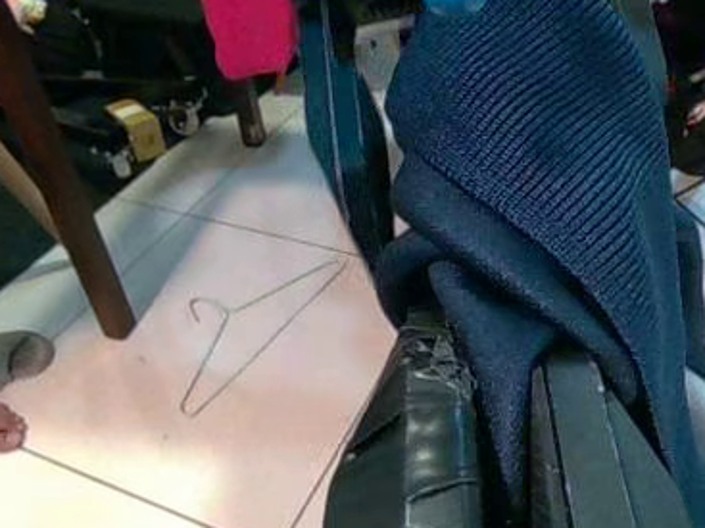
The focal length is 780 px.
Please report the distance between the lens and the garment at (552, 152). Roughly is fine. 8 centimeters
Please report the distance between the lens and the spot at (488, 185). Roughly is fine. 9 centimeters
Please report the distance between the lens and the spot at (510, 223). Roughly is fine. 9 centimeters
Please report the distance between the lens and the spot at (440, 29). Roughly is fine. 9 centimeters
Please report the distance between the lens and the spot at (216, 448). Roughly is fine. 110 centimeters
Please report the distance between the lens and the spot at (588, 509). Roughly is fine. 6 centimeters
